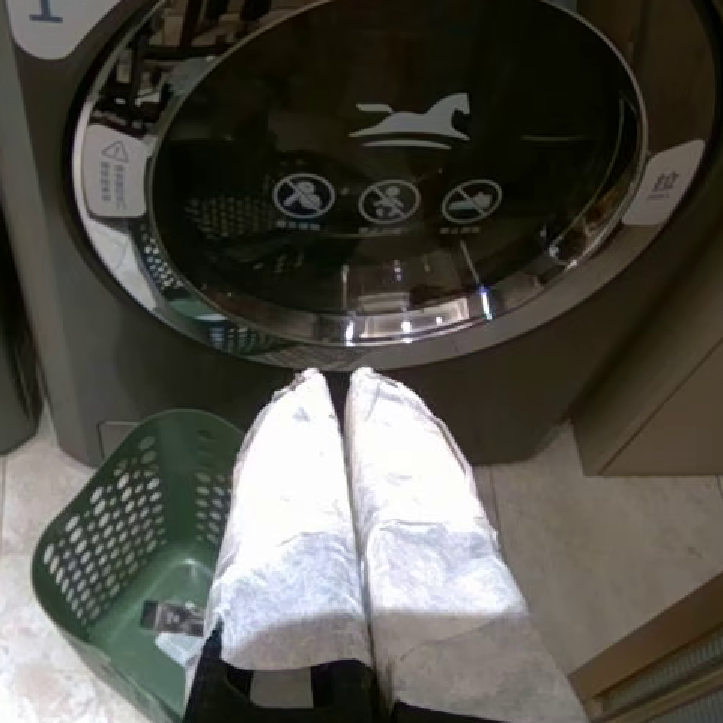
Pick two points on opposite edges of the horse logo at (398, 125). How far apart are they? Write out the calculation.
True size ≈ 8.2 cm
Edges: (351, 131), (455, 120)
Size in the image = √((455 - 351)² + (131 - 120)²) = 105 px
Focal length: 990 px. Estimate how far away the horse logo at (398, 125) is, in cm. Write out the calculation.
Distance = focal length · true size / size in the image = 990 · 8.2 / 105 = 77.3 cm
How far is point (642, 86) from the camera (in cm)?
74.8
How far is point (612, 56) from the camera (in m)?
0.724
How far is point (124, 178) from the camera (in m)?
0.799
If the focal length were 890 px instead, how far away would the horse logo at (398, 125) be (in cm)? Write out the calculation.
Distance = focal length · true size / size in the image = 890 · 8.2 / 105 = 69.5 cm
